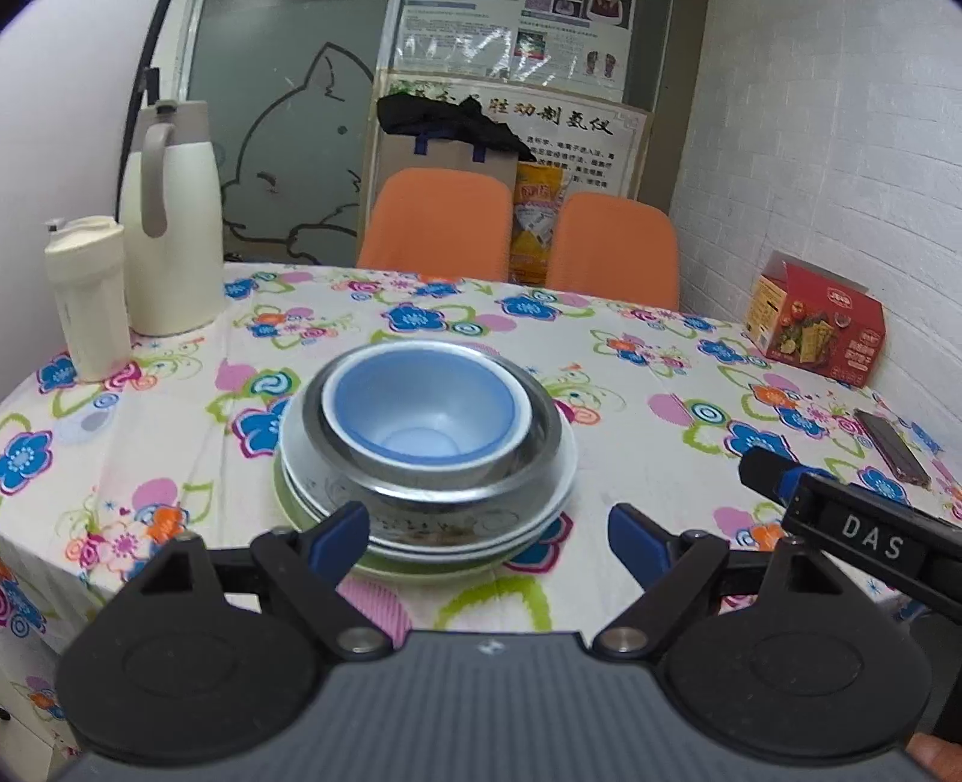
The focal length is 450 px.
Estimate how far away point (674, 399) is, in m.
0.441
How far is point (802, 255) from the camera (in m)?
0.786
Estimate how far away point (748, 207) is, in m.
0.986
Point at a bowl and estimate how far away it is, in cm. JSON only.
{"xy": [419, 405], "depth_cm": 28.9}
